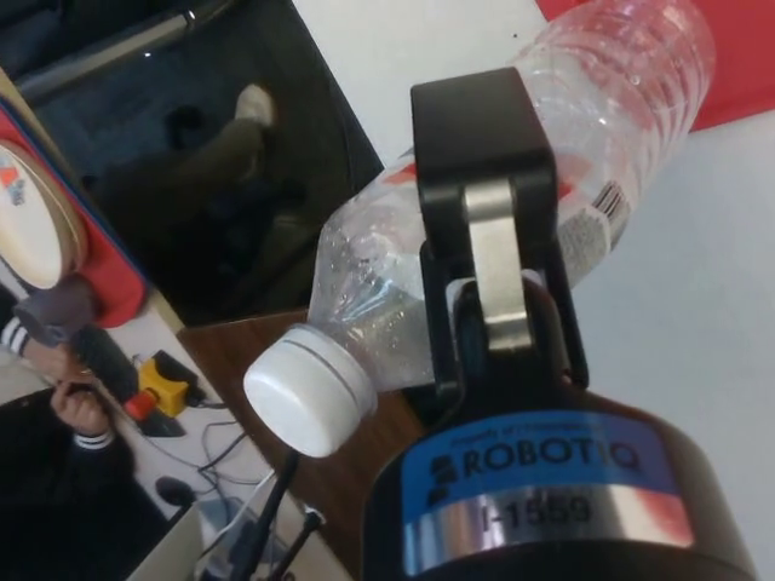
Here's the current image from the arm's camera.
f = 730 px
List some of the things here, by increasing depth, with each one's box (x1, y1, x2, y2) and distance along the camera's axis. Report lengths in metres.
1. red tray: [536, 0, 775, 131], 0.423 m
2. white plate: [0, 143, 71, 288], 1.111 m
3. red tray: [0, 98, 145, 328], 1.117 m
4. black keyboard: [70, 326, 186, 437], 1.312 m

